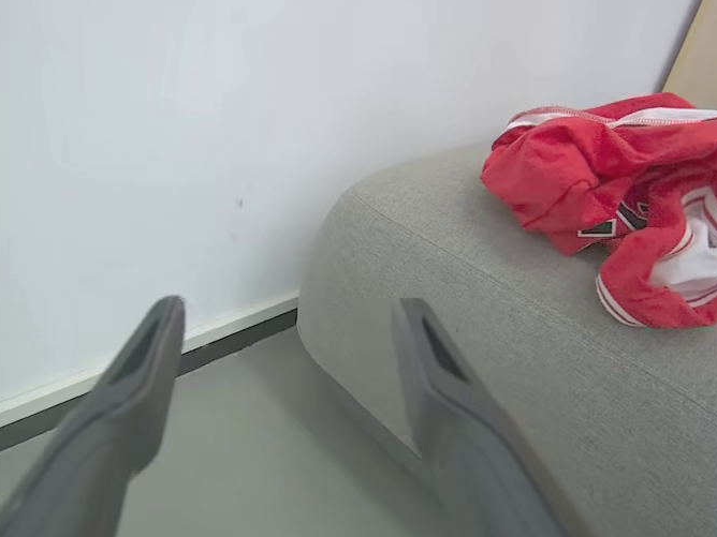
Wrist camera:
- Between the spot at pixel (x=409, y=73) and the spot at pixel (x=602, y=164), which is nearer the lens?
(a) the spot at pixel (x=602, y=164)
(b) the spot at pixel (x=409, y=73)
- (a) the spot at pixel (x=602, y=164)
- Is the spot at pixel (x=714, y=383) in front of the spot at pixel (x=339, y=534), as seen from the camera?
(a) No
(b) Yes
- (b) Yes
- Between the spot at pixel (x=546, y=296) and the spot at pixel (x=714, y=383), how far is it?
(a) 26.1 centimeters
(b) 13.0 centimeters
- (b) 13.0 centimeters
- Give me the depth of the spot at pixel (x=135, y=533).
(a) 533.2 centimeters
(b) 111.2 centimeters
(c) 243.5 centimeters
(d) 50.8 centimeters
- (d) 50.8 centimeters
- dist the spot at pixel (x=135, y=533) to the spot at pixel (x=409, y=73)?
(a) 32.8 centimeters
(b) 67.4 centimeters
- (b) 67.4 centimeters
- Distance between the spot at pixel (x=143, y=144) and the spot at pixel (x=339, y=534) please
(a) 68.4 centimeters
(b) 47.7 centimeters
(c) 140.9 centimeters
(d) 98.2 centimeters
- (b) 47.7 centimeters
- Checking: how far is the spot at pixel (x=143, y=144) from my camera right now?
(a) 50.9 centimeters
(b) 98.3 centimeters
- (a) 50.9 centimeters
